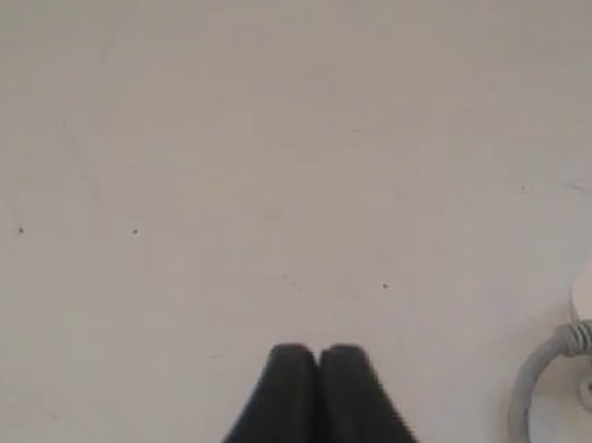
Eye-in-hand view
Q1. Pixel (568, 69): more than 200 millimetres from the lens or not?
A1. yes

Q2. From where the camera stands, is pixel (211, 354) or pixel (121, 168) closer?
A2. pixel (211, 354)

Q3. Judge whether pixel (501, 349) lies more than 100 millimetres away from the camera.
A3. yes

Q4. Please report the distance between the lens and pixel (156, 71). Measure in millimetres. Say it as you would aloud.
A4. four hundred ten millimetres

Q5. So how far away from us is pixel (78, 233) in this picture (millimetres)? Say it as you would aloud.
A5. three hundred twenty-two millimetres

